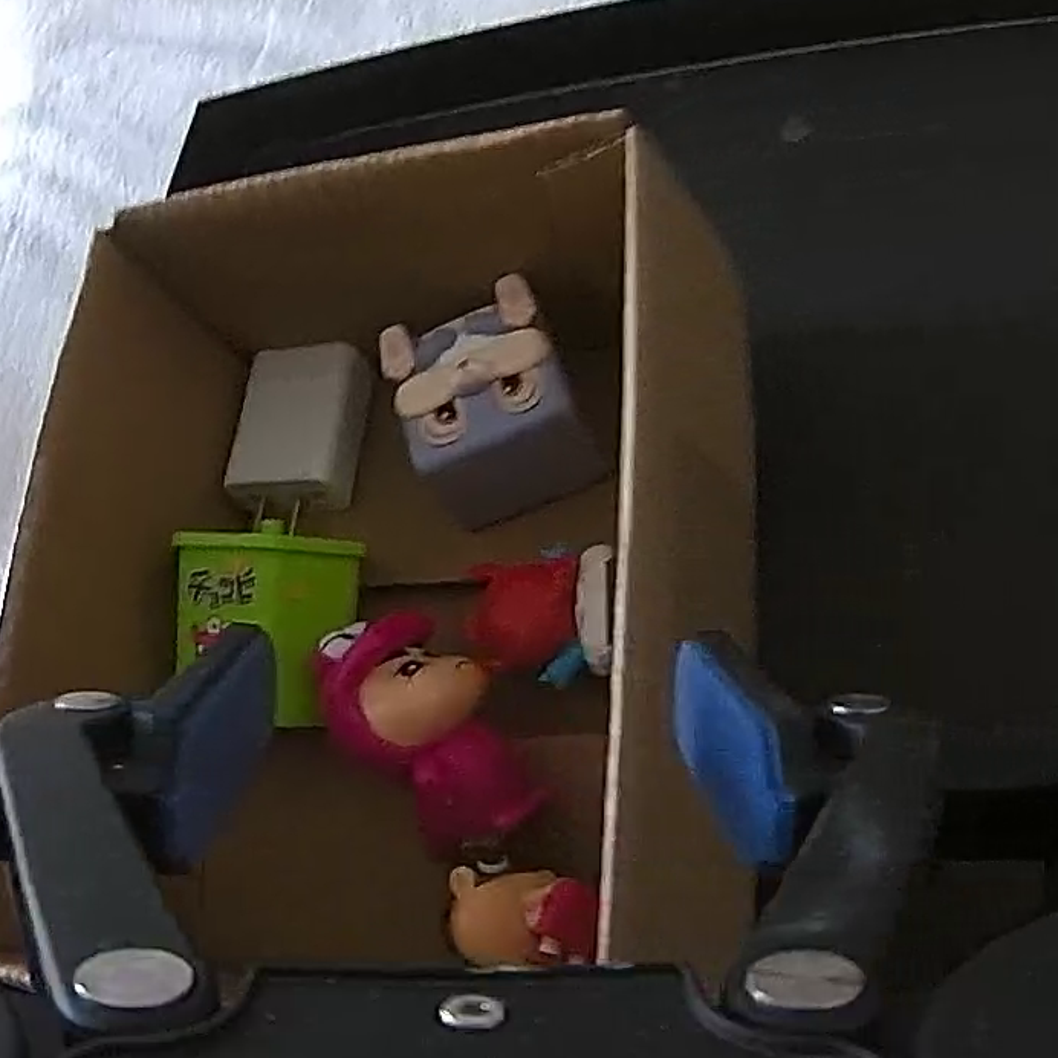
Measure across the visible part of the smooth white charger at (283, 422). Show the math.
Real size ≈ 3.8 cm
Edge pixels: (239, 413), (363, 440)
Size in pixels = sqrt((363 - 239)^2 + (440 - 413)^2) = 127 px
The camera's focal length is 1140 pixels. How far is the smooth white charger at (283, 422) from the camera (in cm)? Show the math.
Depth = focal length * real size / size in pixels = 1140 * 3.8 / 127 = 34.1 cm
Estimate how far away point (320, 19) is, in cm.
46.1
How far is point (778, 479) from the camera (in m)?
0.28
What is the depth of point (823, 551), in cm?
26.9
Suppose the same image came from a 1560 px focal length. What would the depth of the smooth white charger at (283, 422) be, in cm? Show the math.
Depth = focal length * real size / size in pixels = 1560 * 3.8 / 127 = 46.7 cm
